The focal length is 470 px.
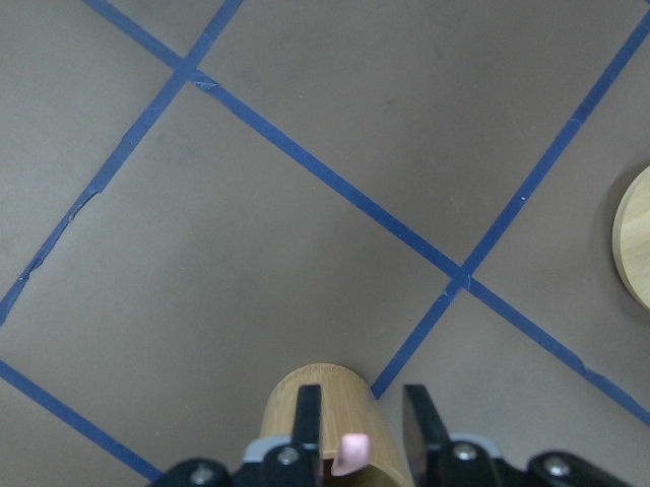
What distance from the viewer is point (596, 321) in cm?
33.8

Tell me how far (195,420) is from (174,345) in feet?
0.181

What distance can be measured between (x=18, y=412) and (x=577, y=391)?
0.395 meters

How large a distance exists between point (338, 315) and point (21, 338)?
21.8 cm

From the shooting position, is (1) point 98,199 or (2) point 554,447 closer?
(1) point 98,199

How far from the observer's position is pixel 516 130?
0.330 metres

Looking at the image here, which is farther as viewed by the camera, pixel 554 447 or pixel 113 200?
pixel 554 447

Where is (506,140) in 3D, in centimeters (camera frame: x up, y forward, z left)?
(7.0, 33.0, -12.3)

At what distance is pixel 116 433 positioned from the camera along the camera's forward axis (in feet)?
1.071

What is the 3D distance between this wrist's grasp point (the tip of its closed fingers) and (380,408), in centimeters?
18.5

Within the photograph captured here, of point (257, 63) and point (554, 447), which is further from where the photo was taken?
point (554, 447)

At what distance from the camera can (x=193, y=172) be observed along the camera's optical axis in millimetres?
321

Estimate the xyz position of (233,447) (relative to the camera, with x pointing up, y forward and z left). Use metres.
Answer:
(-0.146, 0.330, 0.069)

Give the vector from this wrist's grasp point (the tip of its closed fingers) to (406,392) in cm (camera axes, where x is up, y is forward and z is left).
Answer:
(1.1, -0.7, -1.4)

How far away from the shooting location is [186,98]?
1.047ft

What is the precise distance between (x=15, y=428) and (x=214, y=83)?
0.275 meters

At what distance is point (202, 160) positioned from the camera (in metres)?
0.321

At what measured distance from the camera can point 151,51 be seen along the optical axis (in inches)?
12.47

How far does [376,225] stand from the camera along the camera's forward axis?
0.328 meters

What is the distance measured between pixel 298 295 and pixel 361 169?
9.8cm

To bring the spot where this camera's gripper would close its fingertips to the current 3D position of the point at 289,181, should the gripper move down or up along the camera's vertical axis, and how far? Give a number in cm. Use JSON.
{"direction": "up", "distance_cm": 10.1}

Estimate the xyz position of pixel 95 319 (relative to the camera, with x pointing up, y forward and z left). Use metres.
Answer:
(-0.054, 0.323, 0.162)

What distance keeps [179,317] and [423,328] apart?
0.560 ft

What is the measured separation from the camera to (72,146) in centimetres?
31.7

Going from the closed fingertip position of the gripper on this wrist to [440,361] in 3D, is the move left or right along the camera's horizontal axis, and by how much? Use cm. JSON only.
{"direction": "right", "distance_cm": 6.7}
